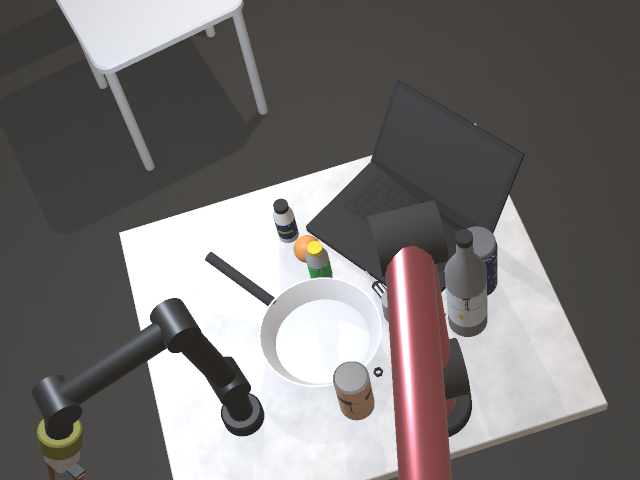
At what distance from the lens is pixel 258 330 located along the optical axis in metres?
2.276

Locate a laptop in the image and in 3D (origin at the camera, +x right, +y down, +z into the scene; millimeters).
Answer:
(421, 172), at (211, -140, 2373)

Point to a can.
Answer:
(354, 390)

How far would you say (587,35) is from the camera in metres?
3.444

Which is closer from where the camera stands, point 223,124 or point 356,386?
point 356,386

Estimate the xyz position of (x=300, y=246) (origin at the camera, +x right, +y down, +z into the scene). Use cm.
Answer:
(-3.9, 1.3, 230.7)

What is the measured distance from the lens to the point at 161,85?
11.672ft

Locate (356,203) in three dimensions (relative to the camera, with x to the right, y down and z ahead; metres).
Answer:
(0.077, -0.077, 2.396)

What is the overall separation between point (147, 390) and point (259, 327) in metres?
0.856

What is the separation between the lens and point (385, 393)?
216.6 centimetres

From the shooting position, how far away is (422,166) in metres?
2.367

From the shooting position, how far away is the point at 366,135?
10.980 ft

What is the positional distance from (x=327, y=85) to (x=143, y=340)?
5.913 ft

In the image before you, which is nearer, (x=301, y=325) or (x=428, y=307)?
(x=428, y=307)

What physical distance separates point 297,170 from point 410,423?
1.707 metres

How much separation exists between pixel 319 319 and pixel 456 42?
150.6 cm

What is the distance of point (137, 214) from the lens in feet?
10.823

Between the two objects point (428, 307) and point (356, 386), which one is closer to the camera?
point (428, 307)

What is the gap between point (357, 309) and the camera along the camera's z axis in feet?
7.430
